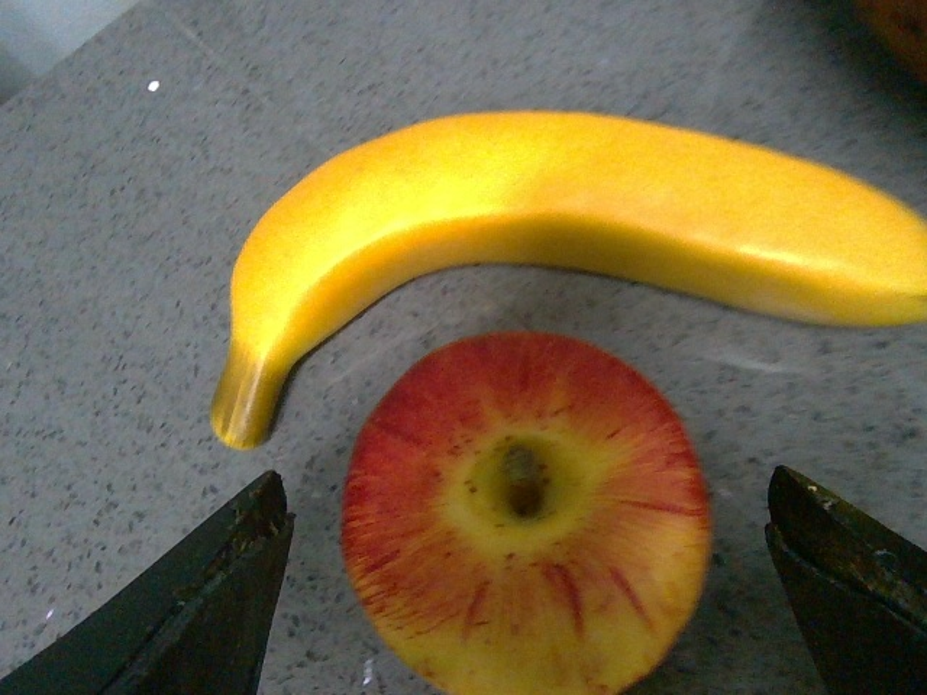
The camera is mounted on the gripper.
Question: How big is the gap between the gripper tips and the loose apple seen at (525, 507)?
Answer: Something like 7 millimeters.

